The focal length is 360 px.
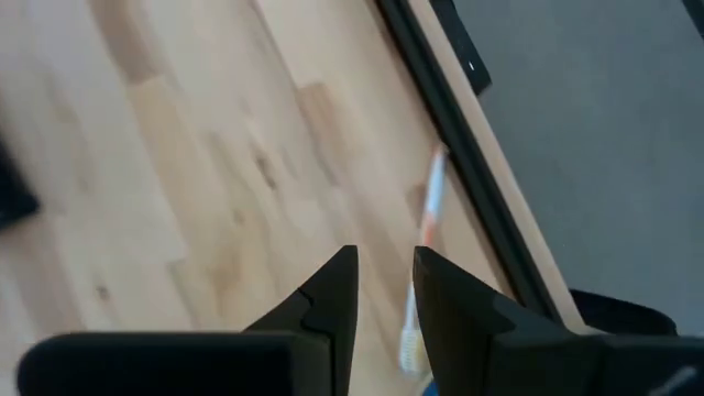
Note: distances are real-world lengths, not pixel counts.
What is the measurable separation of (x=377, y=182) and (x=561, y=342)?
0.854 ft

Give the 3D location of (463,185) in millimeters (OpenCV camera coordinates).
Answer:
(94, -12, 301)

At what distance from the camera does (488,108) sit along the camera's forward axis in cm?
123.4

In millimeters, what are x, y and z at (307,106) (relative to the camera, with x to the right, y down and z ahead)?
(-38, -79, 304)

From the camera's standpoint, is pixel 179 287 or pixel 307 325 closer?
pixel 307 325

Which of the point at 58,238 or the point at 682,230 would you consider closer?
the point at 58,238

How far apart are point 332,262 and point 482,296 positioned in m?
0.038

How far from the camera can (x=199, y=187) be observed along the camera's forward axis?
292mm

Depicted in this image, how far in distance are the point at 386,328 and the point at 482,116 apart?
0.196 metres

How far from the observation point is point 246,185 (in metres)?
0.294

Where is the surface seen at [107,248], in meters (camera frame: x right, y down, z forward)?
(-0.195, 0.039, 0.283)

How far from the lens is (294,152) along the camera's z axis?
11.78 inches

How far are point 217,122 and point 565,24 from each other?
1446mm

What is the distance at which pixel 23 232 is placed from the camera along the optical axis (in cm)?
28.1

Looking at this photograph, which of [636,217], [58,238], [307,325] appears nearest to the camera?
[307,325]

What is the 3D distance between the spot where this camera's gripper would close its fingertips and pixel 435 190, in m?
0.192

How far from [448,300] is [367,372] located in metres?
0.240

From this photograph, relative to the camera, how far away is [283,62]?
0.307 metres

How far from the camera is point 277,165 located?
29.7cm

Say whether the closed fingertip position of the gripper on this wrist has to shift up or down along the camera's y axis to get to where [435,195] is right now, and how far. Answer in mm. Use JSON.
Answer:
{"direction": "up", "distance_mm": 22}

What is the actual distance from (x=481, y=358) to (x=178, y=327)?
28.0 cm

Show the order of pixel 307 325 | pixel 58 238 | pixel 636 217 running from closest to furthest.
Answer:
pixel 307 325 → pixel 58 238 → pixel 636 217

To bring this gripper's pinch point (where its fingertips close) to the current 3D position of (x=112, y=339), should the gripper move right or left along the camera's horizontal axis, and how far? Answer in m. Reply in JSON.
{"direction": "left", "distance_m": 0.034}

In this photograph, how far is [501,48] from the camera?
125.9 cm

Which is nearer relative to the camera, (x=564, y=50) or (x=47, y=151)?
(x=47, y=151)

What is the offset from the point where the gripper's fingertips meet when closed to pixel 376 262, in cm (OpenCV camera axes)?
(1.0, 3.3, 18.5)

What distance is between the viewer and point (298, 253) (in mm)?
291
